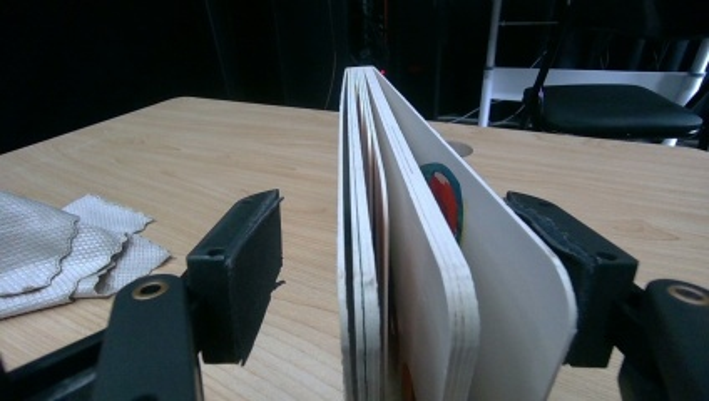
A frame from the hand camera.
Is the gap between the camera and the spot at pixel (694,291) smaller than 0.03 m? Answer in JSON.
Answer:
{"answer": false}
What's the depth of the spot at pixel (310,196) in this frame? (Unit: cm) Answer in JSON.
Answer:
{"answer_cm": 33.7}
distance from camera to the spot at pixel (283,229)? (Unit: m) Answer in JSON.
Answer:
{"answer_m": 0.294}
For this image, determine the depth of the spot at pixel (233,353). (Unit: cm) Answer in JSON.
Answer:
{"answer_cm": 7.2}
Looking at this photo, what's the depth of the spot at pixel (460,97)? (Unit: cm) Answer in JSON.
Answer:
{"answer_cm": 178.5}
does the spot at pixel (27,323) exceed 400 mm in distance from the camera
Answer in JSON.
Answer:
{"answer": false}
